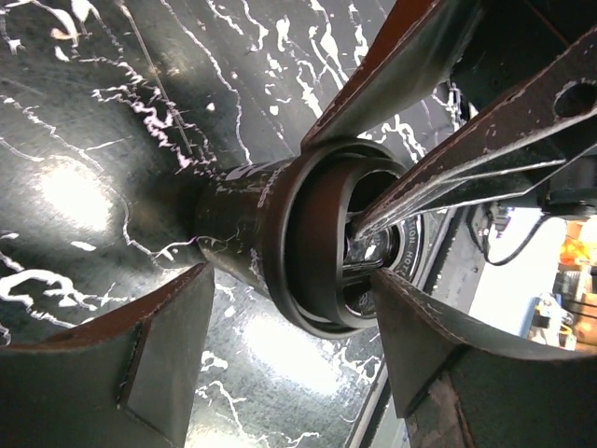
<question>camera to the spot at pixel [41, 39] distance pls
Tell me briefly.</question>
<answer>Around 154 mm.</answer>
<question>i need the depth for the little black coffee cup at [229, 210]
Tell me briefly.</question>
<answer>Roughly 168 mm.</answer>
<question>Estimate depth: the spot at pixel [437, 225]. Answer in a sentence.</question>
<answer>I'd estimate 436 mm.</answer>
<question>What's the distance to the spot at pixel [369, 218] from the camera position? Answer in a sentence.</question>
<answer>It's 132 mm away.</answer>
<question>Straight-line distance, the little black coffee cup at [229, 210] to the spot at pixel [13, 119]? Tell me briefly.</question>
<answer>96 mm</answer>
